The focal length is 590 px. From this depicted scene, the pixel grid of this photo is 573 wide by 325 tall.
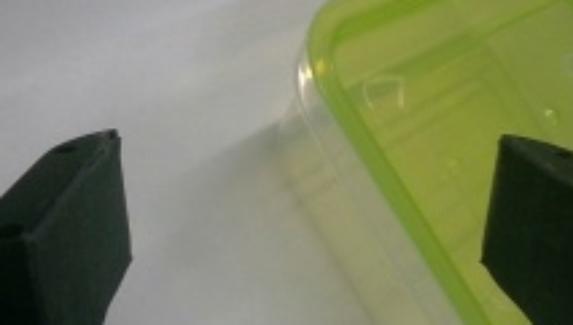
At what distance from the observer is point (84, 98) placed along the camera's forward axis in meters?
0.159

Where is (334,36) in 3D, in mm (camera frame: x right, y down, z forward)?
(12, -31, 148)

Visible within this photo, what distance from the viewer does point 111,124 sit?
16.0 cm

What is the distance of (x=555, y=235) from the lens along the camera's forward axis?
0.297ft

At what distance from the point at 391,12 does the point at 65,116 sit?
0.094m

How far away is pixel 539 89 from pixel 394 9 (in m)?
0.111

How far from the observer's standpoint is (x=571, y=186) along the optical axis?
0.289ft

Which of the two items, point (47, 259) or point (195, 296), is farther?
point (195, 296)

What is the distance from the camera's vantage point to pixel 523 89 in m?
0.248

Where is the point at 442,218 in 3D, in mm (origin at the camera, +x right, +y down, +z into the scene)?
(54, 20, 204)

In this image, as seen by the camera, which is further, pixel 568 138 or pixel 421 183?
pixel 568 138

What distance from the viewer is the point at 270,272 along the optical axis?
165mm

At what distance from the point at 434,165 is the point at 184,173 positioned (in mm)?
94

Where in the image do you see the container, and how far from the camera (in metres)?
(507,95), 0.244 metres

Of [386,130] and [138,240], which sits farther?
[386,130]

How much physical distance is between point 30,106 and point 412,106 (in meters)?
0.131

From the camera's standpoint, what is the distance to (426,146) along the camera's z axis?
0.213m

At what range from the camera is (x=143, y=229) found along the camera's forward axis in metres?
0.153
